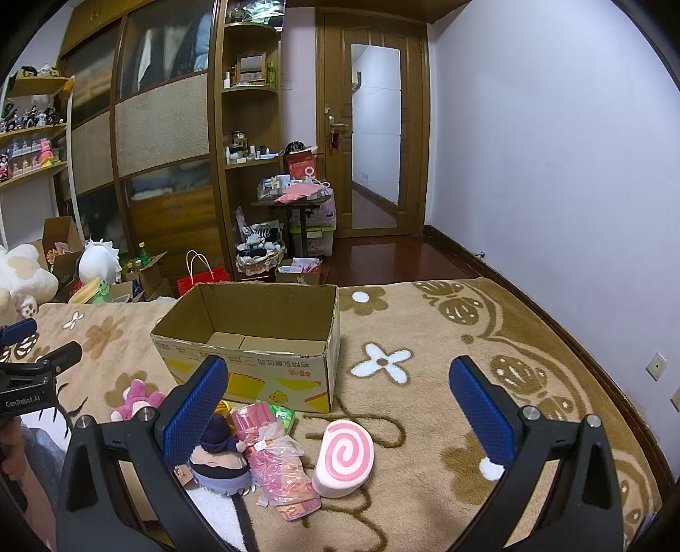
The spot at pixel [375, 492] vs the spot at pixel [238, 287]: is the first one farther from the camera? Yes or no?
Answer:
No
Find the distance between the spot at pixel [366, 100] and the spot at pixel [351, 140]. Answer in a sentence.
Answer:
Measured point to point, the spot at pixel [366, 100] and the spot at pixel [351, 140] are 0.37 m apart.
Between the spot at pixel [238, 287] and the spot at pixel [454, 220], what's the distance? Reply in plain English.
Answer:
Straight-line distance, the spot at pixel [238, 287] to the spot at pixel [454, 220]: 1.82 m.
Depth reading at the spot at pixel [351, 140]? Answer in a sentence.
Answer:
Along the camera's viewing axis, the spot at pixel [351, 140] is 1.77 m out.
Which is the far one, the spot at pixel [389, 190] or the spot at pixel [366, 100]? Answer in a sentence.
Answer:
Comparing how far the spot at pixel [389, 190] and the spot at pixel [366, 100] are from the camera, the farther is the spot at pixel [389, 190].
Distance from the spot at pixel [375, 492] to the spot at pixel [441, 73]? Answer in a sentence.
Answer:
The distance of the spot at pixel [441, 73] from the spot at pixel [375, 492] is about 2.39 m.
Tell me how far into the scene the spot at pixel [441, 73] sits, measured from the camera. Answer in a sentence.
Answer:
The camera sees the spot at pixel [441, 73] at a depth of 1.47 m.
